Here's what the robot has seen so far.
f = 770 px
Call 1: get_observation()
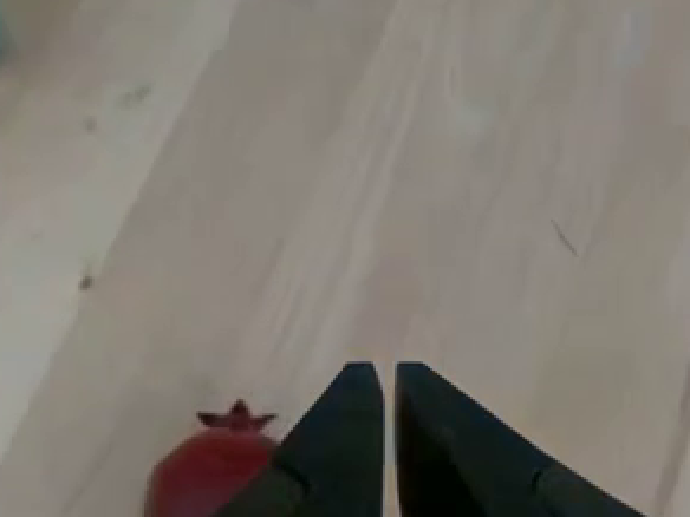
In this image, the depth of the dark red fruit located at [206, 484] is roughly 0.181 m.
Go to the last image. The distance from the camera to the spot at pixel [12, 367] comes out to 0.213 m.
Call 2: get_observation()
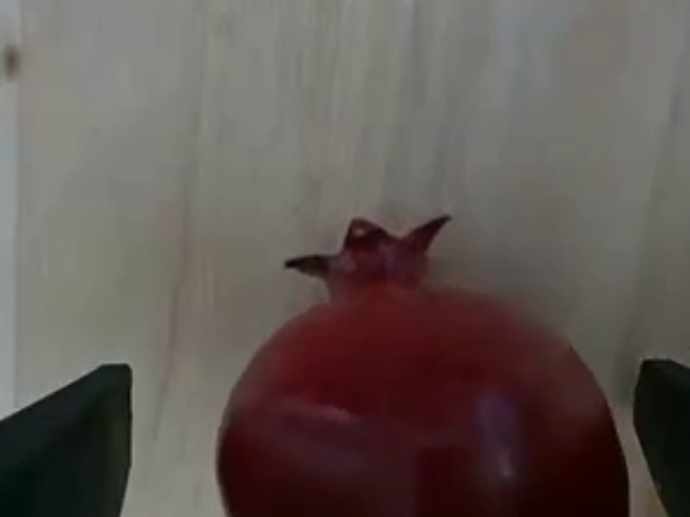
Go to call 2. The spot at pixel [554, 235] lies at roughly 0.110 m from the camera.
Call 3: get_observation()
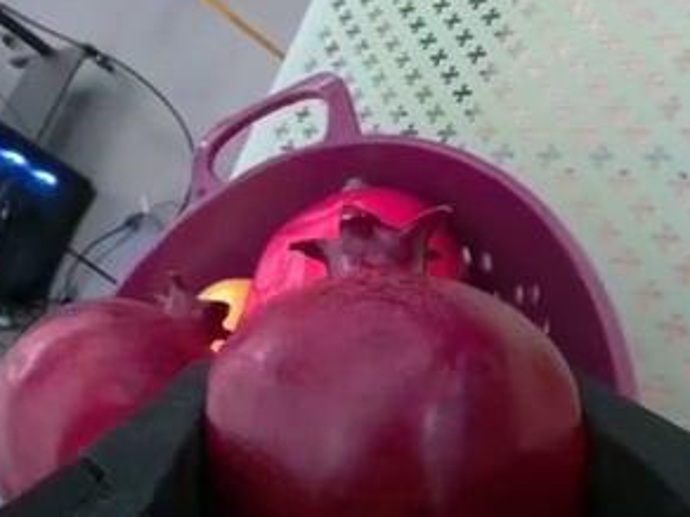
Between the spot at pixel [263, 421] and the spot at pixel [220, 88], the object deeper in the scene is the spot at pixel [220, 88].
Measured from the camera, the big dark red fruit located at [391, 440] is 0.073 m away.
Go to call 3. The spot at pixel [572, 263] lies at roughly 0.132 m from the camera.
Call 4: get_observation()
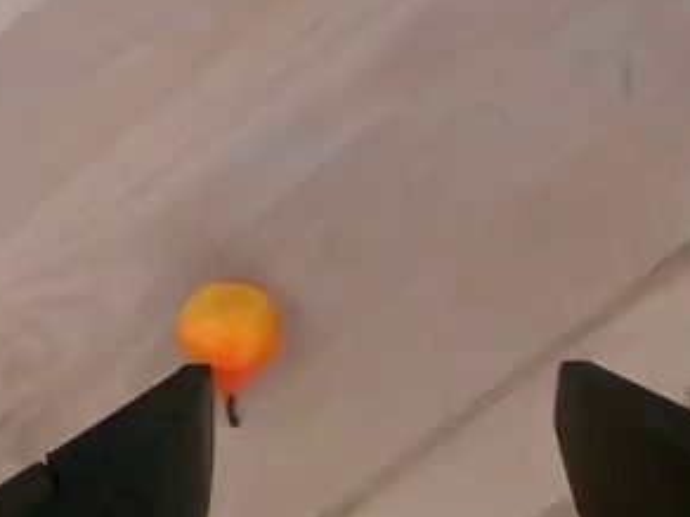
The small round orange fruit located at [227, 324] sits 0.223 m from the camera.
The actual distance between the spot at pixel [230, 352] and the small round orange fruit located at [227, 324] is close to 0.008 m.
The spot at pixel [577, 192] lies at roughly 0.251 m from the camera.
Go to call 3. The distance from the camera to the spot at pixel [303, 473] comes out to 0.074 m.
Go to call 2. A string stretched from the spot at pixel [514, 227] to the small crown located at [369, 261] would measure 0.022 m.
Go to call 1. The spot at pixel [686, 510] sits 0.247 m from the camera.
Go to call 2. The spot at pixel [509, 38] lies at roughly 0.104 m from the camera.
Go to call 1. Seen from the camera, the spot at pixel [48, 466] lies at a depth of 0.209 m.
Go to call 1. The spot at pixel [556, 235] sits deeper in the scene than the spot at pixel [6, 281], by 0.042 m.
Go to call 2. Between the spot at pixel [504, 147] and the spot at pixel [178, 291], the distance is 0.052 m.
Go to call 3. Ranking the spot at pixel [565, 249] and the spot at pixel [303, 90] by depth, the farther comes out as the spot at pixel [303, 90].
